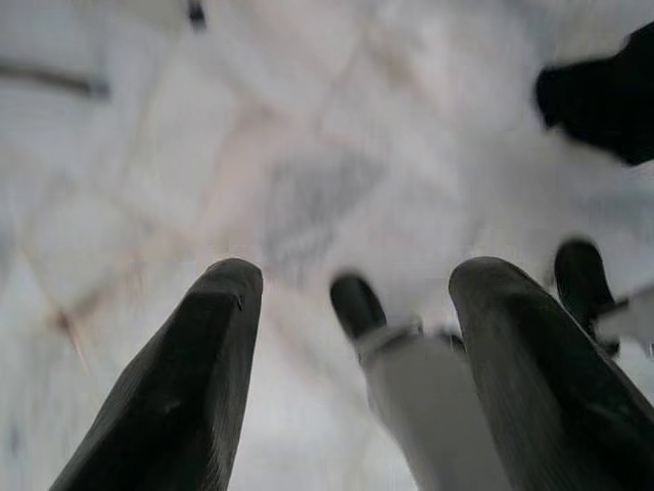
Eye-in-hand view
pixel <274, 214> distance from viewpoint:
667mm
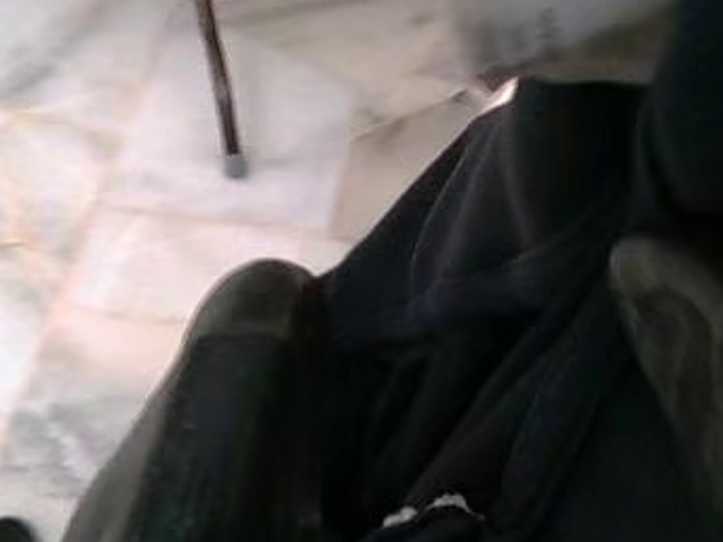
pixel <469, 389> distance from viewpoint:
125mm
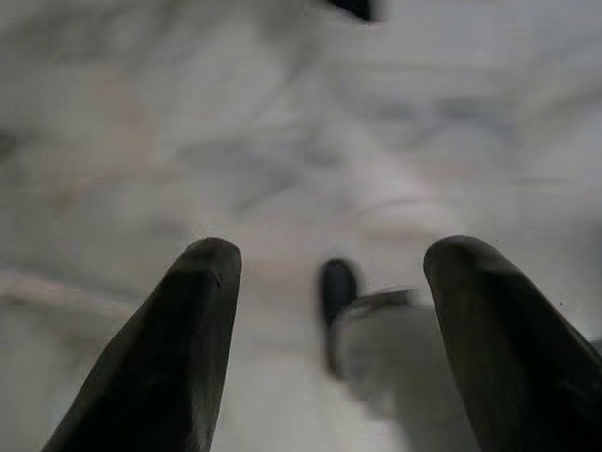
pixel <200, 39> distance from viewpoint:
792mm
